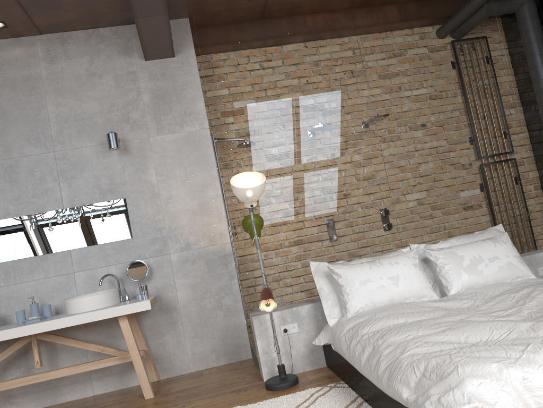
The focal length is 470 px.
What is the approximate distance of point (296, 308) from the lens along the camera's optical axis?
3686mm

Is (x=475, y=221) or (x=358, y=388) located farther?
(x=475, y=221)

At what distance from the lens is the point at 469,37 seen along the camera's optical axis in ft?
14.4

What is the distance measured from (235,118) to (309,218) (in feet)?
3.44

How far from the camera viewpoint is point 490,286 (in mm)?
3371

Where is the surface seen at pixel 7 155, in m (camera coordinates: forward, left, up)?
(4.29, 2.41, 0.44)

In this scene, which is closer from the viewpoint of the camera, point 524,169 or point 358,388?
point 358,388

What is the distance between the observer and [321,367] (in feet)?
12.0

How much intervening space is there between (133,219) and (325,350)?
2112 mm

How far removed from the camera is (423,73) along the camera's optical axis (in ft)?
14.1

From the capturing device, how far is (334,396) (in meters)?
2.96

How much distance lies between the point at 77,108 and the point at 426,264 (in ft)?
11.2

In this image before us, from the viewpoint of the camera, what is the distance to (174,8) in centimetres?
444

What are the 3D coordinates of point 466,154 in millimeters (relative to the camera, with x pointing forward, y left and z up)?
(4266, -1772, 450)

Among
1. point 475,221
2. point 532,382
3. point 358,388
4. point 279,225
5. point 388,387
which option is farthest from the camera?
point 475,221

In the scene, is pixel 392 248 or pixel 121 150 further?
pixel 121 150

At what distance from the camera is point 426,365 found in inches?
82.0

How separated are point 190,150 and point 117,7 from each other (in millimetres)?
1423

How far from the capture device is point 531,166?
435cm

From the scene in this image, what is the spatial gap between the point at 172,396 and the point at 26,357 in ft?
4.79

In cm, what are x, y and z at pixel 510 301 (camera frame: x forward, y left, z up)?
(292, -148, -60)

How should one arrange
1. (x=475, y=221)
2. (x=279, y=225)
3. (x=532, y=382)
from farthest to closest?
(x=475, y=221), (x=279, y=225), (x=532, y=382)

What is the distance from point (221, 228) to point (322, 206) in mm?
1056
